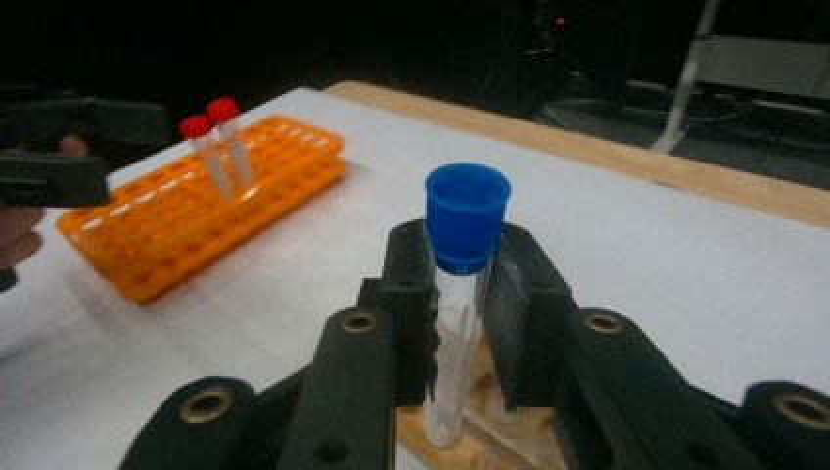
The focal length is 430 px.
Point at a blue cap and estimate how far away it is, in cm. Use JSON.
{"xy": [468, 188], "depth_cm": 7.3}
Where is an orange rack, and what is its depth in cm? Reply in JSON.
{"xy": [165, 228], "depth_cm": 34.8}
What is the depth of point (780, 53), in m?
1.302
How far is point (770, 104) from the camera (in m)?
1.740
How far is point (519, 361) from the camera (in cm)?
7.6
